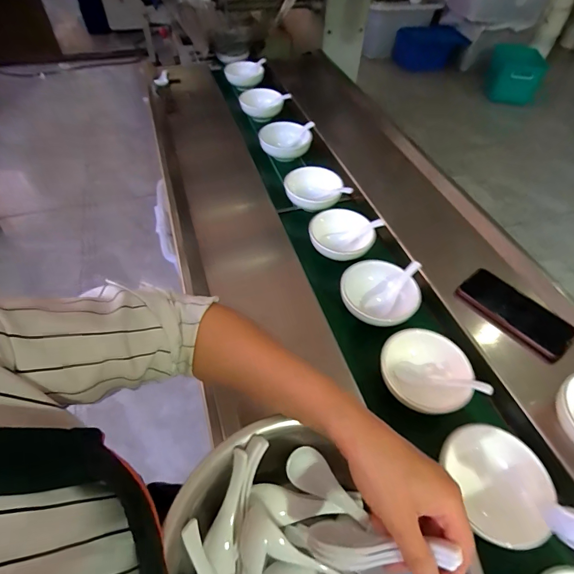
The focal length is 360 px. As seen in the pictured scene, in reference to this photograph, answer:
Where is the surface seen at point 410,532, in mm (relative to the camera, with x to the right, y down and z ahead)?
(84, 167, 247)

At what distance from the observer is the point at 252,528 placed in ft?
1.00

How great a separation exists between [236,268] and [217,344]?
91.0cm

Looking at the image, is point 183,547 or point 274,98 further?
point 274,98

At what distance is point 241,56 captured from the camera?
3.903ft

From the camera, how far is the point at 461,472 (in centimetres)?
44.2

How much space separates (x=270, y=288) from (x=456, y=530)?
97.5 centimetres

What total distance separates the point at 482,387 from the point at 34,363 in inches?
18.54

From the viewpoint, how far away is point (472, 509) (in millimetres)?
409

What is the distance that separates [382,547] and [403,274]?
395 millimetres

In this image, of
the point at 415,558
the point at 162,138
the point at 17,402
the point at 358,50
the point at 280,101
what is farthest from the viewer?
the point at 358,50

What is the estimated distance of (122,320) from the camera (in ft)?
0.96

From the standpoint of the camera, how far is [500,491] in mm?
416

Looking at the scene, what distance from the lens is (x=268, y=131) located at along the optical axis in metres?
0.89

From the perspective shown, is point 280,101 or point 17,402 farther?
point 280,101

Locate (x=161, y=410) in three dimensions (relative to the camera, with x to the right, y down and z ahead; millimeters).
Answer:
(-464, 455, 1342)

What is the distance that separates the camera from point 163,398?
4.387 feet

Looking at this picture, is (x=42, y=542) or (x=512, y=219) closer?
(x=42, y=542)

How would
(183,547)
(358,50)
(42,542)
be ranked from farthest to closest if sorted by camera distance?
(358,50)
(183,547)
(42,542)

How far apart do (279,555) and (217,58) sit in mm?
1349

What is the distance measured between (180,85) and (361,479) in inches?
45.27

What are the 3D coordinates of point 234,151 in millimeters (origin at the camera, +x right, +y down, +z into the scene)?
(-198, -508, 1365)

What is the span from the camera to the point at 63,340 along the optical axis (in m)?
0.24
